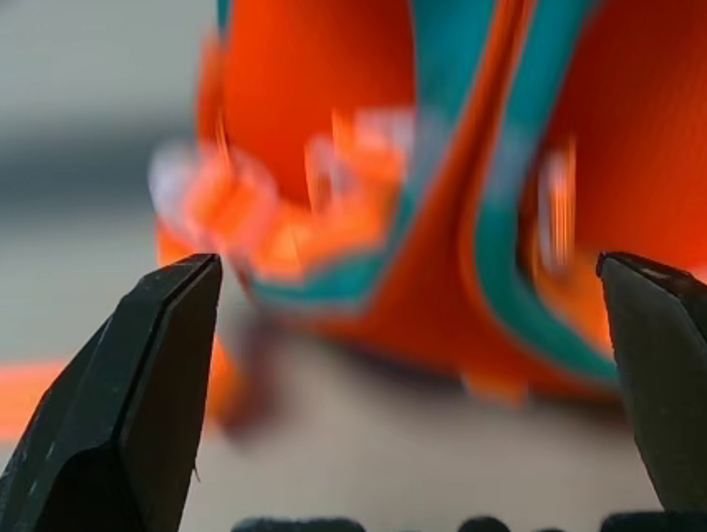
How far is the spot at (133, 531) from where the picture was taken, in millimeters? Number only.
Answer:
86
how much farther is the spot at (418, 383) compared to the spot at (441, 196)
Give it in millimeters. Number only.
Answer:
104
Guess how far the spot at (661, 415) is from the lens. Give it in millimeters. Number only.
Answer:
102
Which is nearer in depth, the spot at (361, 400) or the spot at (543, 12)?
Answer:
spot at (543, 12)
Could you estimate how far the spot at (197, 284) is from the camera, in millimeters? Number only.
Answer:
108
